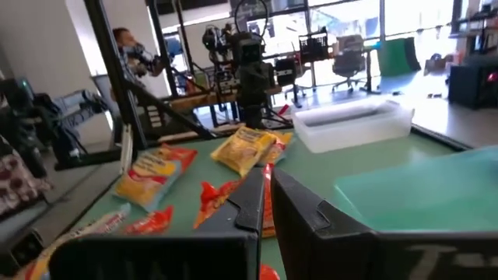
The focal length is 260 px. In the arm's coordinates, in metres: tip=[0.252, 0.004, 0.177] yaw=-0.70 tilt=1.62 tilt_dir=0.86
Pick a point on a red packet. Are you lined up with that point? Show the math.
Red packet: at (152, 225)
Where the gripper would land, going straight down: below the image
Gap right in the image ≈ -0.168 m
Gap up in the image ≈ 0.197 m
Image right, in the arm's axes = (cos(yaw), sin(yaw)) = (cos(-0.70), sin(-0.70)) = (0.765, -0.644)
Image up, in the arm's axes = (-sin(yaw), cos(yaw)) = (0.644, 0.765)
Move = gap right × image right + gap up × image up = -0.168 × (0.765, -0.644) + 0.197 × (0.644, 0.765) = (-0.002, 0.259) m
New position = tip + move = (0.252, 0.004) + (-0.002, 0.259) = (0.250, 0.263) m
Distance to move = √((-0.002)² + 0.259²) = 0.259 m
Lined up (within 0.02 m)? 0.259 ≥ 0.02, so no
